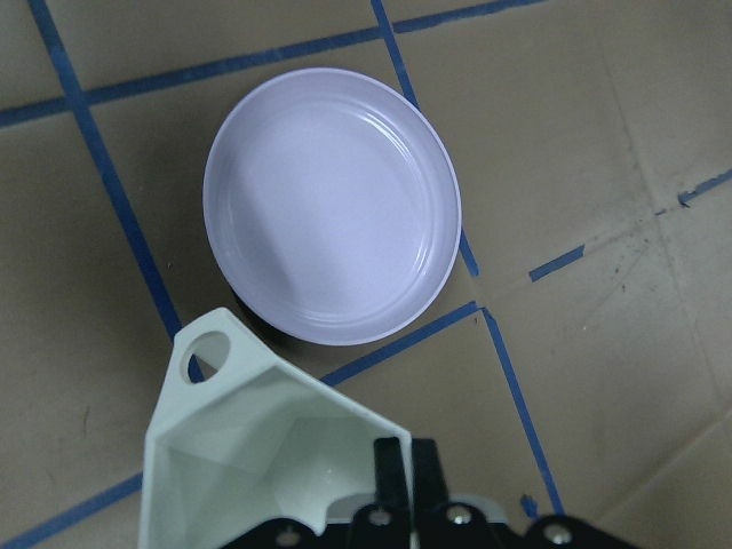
Work out how far the spot at pixel (516, 270) is from the camera's viewpoint.

approximately 18.7 inches

Quick one: depth of the spot at pixel (662, 333)?

approximately 21.7 inches

Please report the distance between the lens and the spot at pixel (509, 112).

approximately 18.9 inches

distance from camera to the spot at pixel (689, 516)?

approximately 21.9 inches

